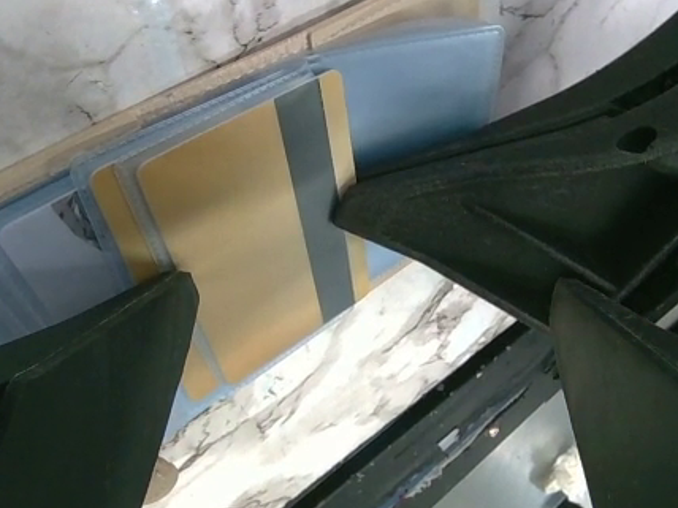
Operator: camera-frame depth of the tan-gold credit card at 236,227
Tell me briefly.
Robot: Somewhere near 6.1 in.
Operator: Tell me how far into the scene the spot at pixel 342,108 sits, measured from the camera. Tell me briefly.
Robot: Approximately 6.1 in.
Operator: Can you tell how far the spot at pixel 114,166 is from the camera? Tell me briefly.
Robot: Looks like 5.0 in.
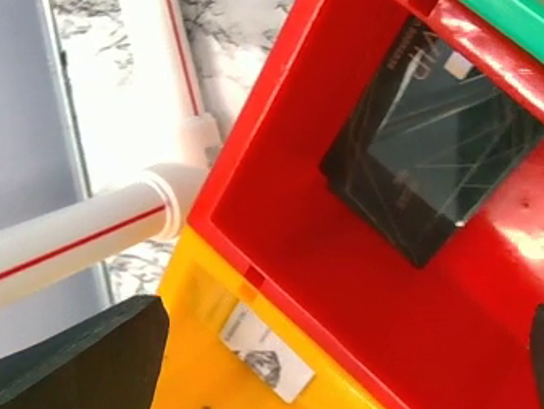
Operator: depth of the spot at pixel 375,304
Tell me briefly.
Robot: Somewhere near 9.4 in.
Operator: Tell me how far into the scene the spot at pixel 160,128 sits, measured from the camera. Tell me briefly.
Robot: Approximately 12.1 in.
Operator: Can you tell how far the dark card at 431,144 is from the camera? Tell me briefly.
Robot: Looks like 9.5 in.
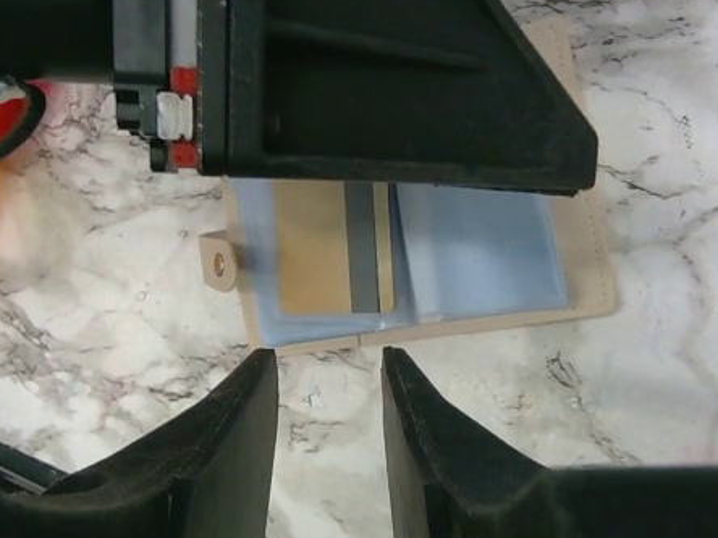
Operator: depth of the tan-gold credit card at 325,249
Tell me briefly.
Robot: Somewhere near 10.2 in.
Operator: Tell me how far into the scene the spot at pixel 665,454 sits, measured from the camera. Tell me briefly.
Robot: Approximately 8.3 in.
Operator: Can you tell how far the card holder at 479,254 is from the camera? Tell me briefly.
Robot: Looks like 9.3 in.
